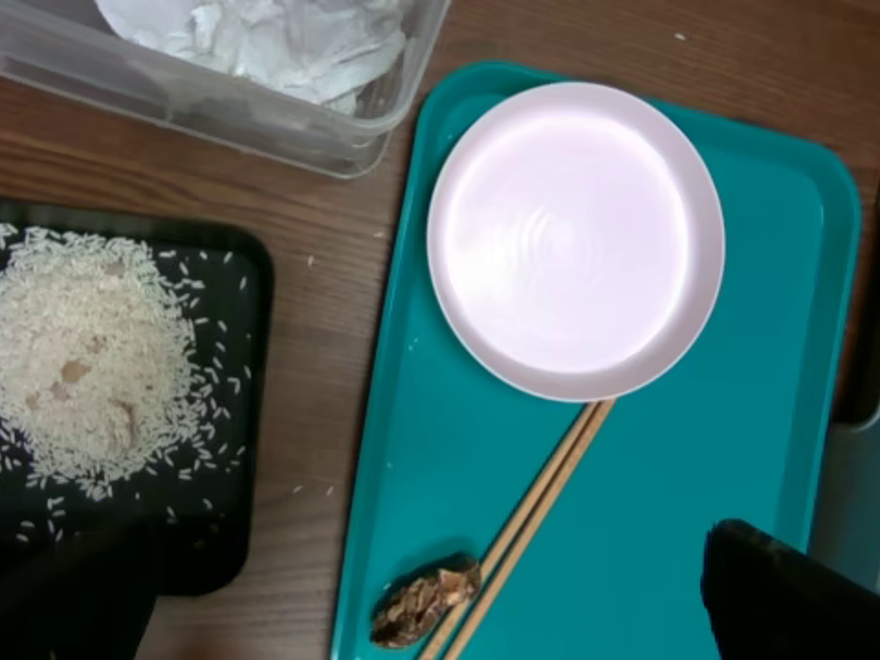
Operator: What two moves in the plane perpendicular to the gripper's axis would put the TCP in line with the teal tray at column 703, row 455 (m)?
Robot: 0.177 meters right and 0.173 meters down
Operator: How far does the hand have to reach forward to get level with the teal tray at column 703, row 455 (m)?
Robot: 0.244 meters
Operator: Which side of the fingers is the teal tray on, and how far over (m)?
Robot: 0.177 meters right
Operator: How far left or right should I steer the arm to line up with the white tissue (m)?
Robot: 0.061 meters left
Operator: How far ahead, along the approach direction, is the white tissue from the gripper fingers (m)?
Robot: 0.260 meters
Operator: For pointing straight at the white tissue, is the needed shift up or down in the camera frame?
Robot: up
